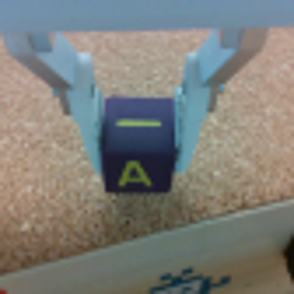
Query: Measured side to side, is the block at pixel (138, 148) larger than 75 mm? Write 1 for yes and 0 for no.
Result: 0
